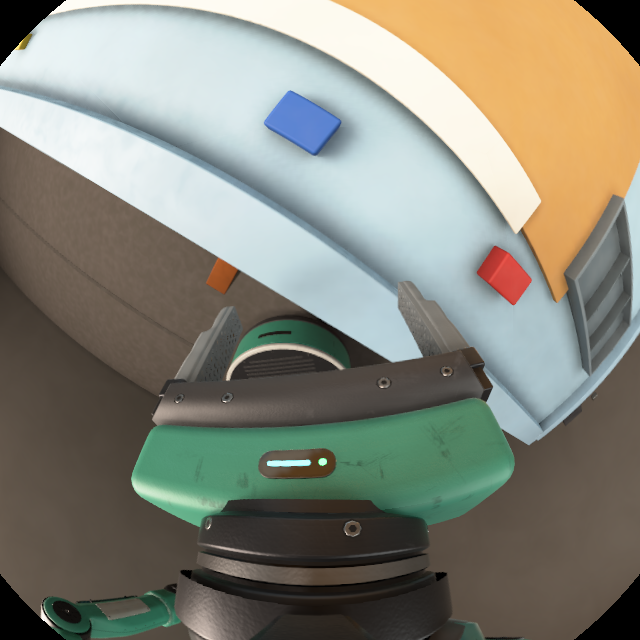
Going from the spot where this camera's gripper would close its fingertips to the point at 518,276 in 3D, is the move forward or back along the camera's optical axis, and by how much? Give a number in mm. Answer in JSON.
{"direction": "forward", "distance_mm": 37}

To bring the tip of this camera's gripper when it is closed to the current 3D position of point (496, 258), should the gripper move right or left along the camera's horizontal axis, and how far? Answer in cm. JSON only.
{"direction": "right", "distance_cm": 18.5}

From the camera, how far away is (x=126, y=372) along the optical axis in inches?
54.68

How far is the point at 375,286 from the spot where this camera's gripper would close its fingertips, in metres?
0.069

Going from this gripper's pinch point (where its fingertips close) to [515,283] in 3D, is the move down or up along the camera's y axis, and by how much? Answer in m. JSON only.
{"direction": "up", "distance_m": 0.030}

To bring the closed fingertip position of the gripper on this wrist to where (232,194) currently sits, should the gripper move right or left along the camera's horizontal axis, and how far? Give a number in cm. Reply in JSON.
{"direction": "left", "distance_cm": 6.4}

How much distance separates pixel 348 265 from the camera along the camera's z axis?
0.197 meters

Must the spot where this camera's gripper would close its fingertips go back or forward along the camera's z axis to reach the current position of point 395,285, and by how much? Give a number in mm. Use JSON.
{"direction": "forward", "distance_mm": 76}

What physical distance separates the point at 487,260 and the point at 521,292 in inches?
2.29

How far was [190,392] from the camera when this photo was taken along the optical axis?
0.257 feet

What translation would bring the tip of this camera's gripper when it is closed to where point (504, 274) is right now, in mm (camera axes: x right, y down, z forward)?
(192, -37, 36)

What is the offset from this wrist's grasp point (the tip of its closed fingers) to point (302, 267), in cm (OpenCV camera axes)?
(-1.2, -3.3, 3.3)

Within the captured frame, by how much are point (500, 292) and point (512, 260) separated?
0.038 m

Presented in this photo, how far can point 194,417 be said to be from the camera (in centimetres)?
6.8

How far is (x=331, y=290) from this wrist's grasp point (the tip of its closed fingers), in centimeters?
4.9

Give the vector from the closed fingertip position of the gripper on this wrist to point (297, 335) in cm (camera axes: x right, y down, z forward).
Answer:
(-8.5, 7.0, 79.3)

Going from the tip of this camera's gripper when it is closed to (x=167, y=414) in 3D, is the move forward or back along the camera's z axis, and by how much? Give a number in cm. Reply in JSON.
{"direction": "back", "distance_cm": 9.4}

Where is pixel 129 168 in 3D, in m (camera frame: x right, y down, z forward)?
(-0.165, -0.132, 0.139)

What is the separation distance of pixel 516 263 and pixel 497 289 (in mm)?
36

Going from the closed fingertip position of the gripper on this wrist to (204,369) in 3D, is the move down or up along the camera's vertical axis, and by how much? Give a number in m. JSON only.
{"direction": "down", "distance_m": 0.034}
